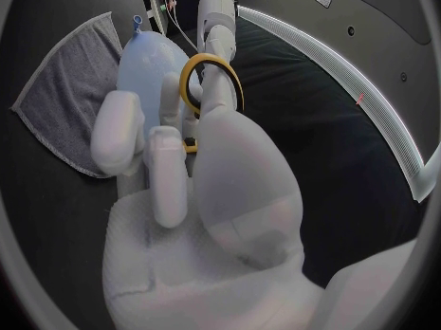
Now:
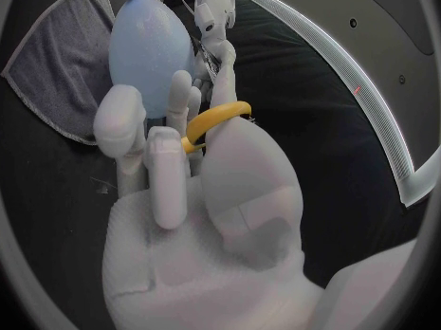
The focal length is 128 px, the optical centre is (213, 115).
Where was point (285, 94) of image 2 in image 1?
[290, 112]
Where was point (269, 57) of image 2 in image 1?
[272, 76]
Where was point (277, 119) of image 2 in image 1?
[283, 139]
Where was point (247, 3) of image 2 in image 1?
[246, 25]
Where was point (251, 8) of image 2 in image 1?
[251, 29]
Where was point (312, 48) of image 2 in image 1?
[313, 62]
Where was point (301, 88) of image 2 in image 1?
[305, 104]
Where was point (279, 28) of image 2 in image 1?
[279, 47]
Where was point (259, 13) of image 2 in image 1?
[259, 34]
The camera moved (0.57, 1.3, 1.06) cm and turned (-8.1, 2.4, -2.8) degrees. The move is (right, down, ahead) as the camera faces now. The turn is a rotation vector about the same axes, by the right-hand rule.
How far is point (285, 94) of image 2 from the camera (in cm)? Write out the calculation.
Same point in image 1: (290, 112)
Lens distortion: too large to triangulate
Depth: about 95.3 cm
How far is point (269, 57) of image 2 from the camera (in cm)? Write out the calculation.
Same point in image 1: (272, 76)
Lens distortion: too large to triangulate
Depth: about 119.6 cm
